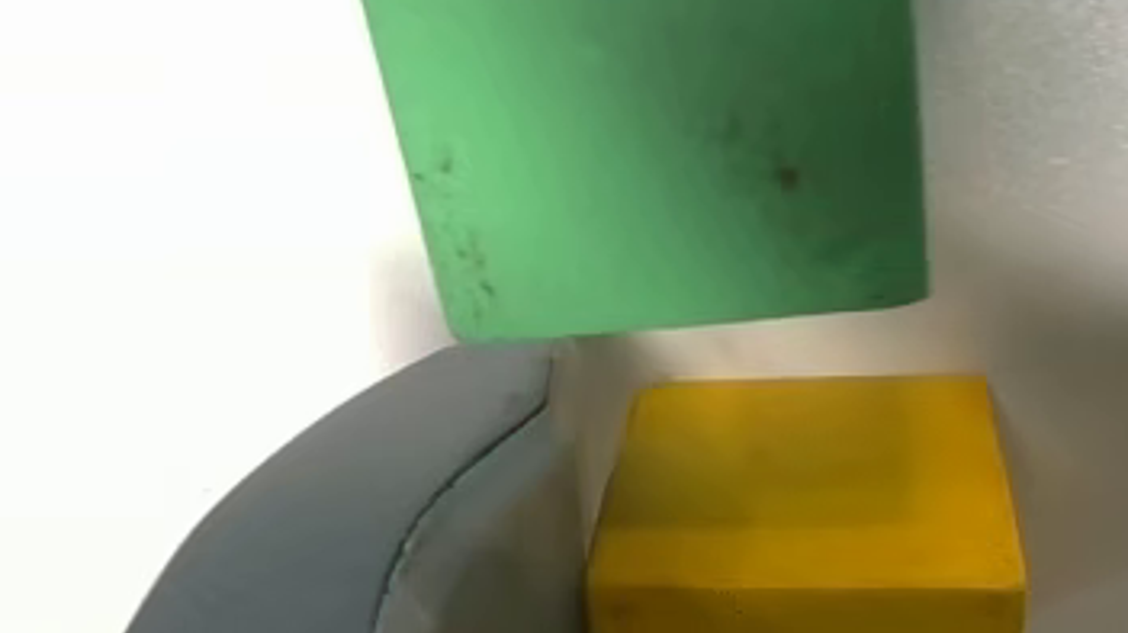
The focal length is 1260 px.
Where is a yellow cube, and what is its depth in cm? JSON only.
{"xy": [808, 570], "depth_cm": 11.4}
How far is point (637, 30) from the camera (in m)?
0.090
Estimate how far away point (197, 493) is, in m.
0.173
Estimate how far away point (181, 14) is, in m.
0.138
